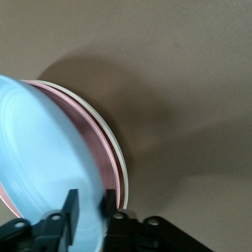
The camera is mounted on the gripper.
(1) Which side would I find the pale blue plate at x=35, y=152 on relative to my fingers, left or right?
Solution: left
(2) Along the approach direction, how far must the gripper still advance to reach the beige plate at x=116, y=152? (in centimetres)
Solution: 2.3
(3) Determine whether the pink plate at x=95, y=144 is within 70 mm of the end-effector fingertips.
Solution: yep
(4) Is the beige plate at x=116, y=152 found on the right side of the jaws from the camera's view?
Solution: yep
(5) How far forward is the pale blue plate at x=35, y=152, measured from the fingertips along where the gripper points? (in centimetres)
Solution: 5.9
